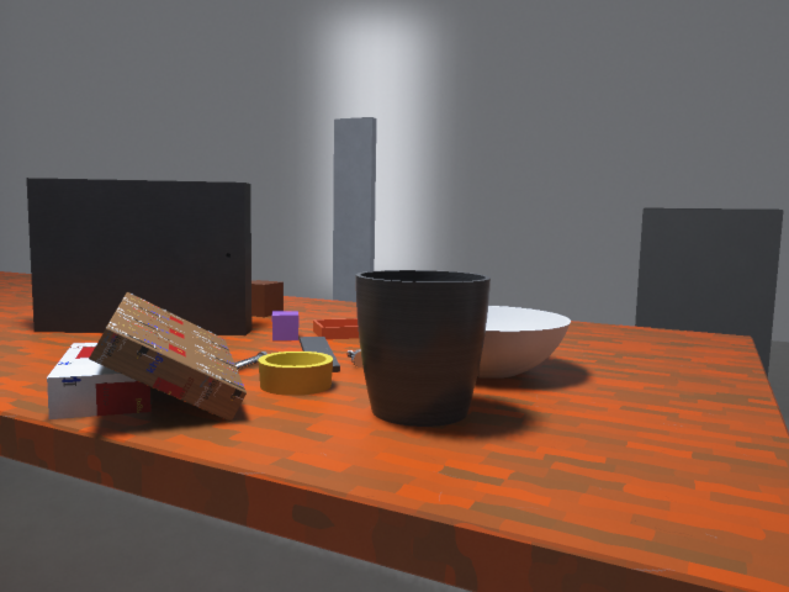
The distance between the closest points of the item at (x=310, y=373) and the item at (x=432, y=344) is 42 mm.
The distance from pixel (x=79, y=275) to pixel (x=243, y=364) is 255 mm.
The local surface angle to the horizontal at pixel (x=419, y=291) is 89°.
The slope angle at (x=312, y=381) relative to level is 86°.
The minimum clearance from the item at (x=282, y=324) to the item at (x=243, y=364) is 90 mm.
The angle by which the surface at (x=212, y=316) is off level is 90°.
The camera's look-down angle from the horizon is 7°.
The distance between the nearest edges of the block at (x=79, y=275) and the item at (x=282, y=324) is 28 mm.
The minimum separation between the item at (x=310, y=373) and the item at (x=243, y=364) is 36 mm.
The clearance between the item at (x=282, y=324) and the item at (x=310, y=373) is 145 mm.
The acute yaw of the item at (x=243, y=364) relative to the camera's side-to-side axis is 67°.
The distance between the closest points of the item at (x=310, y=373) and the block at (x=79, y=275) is 181 mm.
